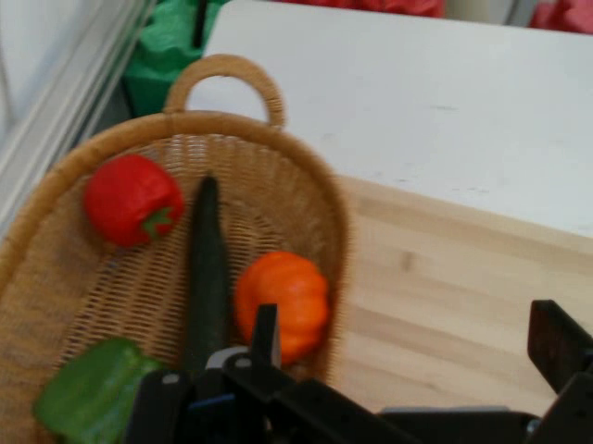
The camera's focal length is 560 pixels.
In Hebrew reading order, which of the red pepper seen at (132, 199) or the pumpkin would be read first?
the pumpkin
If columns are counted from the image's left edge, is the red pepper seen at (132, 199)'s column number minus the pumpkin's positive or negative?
negative
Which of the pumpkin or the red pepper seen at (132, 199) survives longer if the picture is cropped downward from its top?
the pumpkin
